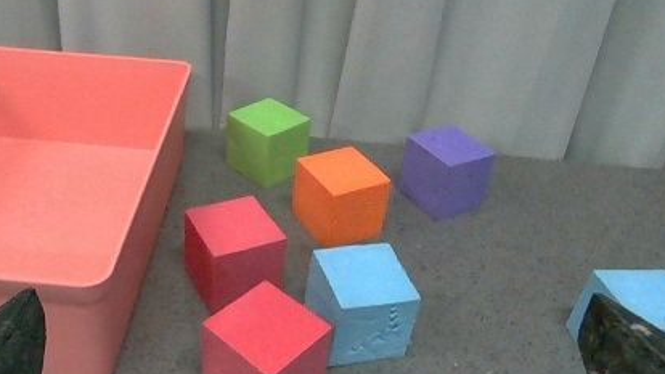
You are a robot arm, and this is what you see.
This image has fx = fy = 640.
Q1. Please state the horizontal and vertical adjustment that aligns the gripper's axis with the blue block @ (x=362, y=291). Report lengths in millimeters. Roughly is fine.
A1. You'd move 69 mm to the right and 202 mm down.

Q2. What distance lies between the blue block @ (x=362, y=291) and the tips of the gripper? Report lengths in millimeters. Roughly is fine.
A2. Something like 341 mm.

